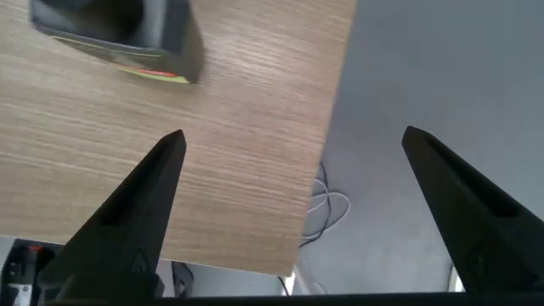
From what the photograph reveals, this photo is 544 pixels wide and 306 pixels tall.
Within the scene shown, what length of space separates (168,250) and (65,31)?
0.552ft

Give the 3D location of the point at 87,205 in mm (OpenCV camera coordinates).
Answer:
(-141, 42, 212)

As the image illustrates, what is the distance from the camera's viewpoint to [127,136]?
0.700 ft

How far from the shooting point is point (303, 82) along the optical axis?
9.14 inches

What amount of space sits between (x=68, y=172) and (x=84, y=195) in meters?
0.021

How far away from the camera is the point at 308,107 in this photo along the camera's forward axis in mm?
234

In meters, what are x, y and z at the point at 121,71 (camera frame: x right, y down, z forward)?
(-0.113, -0.060, 0.210)

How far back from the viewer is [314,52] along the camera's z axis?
0.232 m

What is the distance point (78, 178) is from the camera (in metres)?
0.210

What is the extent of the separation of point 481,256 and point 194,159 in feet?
0.622

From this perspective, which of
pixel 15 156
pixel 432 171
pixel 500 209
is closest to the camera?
pixel 500 209

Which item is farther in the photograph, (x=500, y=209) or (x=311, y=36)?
(x=311, y=36)

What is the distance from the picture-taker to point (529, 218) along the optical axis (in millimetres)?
73

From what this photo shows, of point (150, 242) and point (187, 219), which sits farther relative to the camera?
point (187, 219)

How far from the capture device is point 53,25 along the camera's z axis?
0.119m

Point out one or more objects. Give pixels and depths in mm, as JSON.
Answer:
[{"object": "dark bottle", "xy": [119, 38], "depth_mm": 129}]

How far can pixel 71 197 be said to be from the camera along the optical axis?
0.689 ft

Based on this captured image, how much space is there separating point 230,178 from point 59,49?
0.159 m
